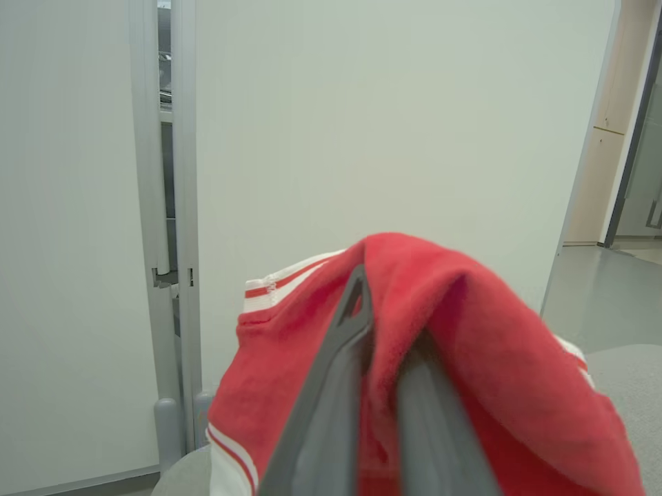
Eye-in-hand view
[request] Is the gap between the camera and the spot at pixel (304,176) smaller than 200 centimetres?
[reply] Yes
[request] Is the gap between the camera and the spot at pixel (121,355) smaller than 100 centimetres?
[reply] Yes
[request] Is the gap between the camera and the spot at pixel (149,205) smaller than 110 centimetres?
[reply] Yes
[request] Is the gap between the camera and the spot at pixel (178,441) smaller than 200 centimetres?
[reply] Yes
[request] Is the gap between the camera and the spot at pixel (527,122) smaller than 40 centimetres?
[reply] No
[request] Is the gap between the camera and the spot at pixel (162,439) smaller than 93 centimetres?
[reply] Yes
